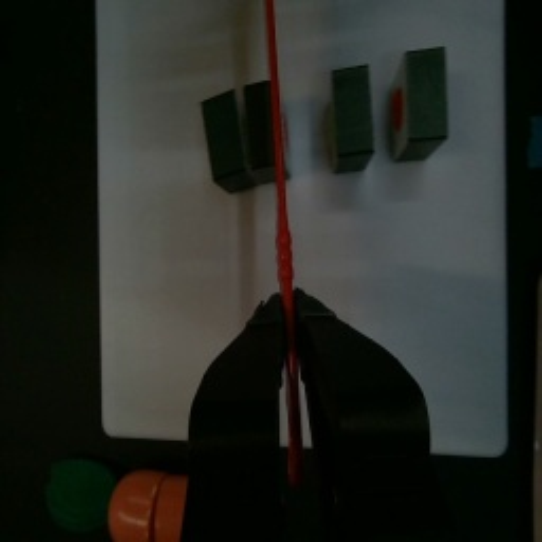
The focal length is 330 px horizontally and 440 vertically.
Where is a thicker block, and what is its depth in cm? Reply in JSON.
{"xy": [352, 140], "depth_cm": 17.6}
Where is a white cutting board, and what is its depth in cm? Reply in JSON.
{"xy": [411, 257], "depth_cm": 21.2}
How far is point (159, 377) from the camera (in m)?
0.234
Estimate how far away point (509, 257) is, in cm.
20.4
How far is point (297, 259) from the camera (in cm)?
22.1
